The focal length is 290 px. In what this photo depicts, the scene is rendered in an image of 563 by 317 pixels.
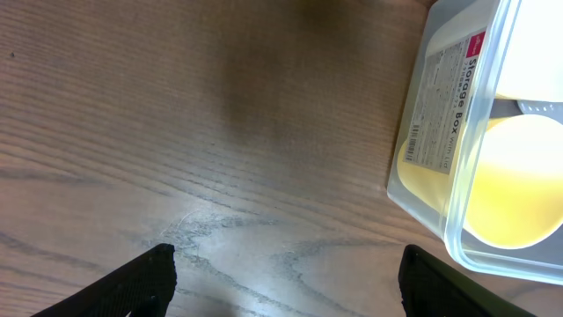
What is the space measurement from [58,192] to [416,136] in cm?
27.1

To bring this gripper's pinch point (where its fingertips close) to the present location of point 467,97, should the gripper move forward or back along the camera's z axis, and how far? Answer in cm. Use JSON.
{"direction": "forward", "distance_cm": 5.7}

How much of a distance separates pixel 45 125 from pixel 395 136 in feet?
0.875

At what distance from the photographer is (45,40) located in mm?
198

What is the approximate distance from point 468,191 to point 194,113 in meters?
0.184

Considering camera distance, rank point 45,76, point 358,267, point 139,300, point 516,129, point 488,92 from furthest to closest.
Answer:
point 358,267
point 45,76
point 516,129
point 488,92
point 139,300

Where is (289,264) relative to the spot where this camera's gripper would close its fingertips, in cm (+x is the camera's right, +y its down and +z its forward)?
(0.2, 5.3, 14.7)

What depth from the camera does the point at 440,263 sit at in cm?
7.9

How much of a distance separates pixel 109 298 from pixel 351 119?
0.202 m

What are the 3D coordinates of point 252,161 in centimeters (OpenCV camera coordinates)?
(-2.8, 0.0, 22.7)

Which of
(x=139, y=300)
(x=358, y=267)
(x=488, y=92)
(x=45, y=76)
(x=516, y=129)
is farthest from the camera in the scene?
(x=358, y=267)

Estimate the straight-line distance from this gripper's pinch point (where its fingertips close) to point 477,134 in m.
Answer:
0.117

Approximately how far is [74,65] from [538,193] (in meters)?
0.316

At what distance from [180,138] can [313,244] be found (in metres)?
0.137

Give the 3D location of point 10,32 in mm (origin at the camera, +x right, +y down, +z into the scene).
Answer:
(-191, -89, 195)

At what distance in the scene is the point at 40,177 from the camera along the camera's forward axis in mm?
210

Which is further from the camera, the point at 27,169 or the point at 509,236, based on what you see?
the point at 27,169

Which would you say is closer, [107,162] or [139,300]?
[139,300]

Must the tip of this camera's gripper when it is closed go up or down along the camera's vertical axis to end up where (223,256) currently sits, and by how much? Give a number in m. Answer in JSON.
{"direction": "down", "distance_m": 0.044}

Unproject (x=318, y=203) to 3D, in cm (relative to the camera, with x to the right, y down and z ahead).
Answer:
(2.4, 3.5, 23.8)

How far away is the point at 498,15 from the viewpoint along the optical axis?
141 mm

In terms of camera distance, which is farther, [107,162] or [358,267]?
[358,267]

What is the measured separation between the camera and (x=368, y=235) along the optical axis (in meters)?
0.247

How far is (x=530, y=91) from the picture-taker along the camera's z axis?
0.169 m

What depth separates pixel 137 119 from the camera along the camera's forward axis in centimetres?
21.2

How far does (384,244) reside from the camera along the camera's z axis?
250 mm

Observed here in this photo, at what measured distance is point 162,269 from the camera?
0.088 meters
